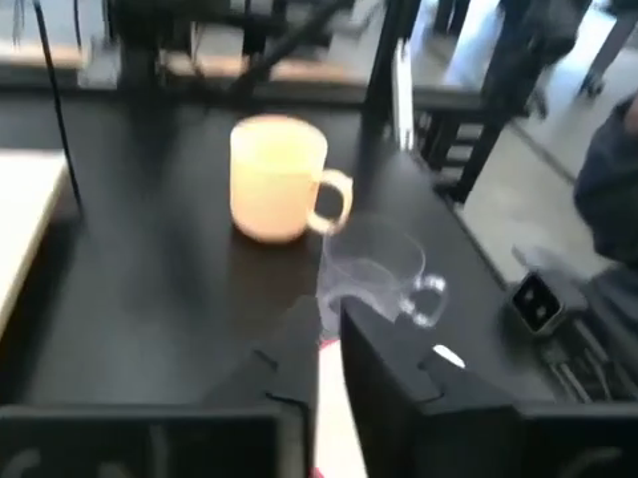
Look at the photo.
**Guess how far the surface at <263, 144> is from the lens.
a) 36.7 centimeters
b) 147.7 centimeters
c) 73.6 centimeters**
a

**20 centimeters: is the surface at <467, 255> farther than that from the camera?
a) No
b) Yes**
b

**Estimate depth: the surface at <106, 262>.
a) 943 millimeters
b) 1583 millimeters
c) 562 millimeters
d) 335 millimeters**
d

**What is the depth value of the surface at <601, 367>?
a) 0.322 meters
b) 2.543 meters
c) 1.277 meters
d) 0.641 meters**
a

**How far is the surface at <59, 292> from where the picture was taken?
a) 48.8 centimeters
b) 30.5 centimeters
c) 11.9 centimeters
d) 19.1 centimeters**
b

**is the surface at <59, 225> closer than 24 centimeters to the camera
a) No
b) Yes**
a

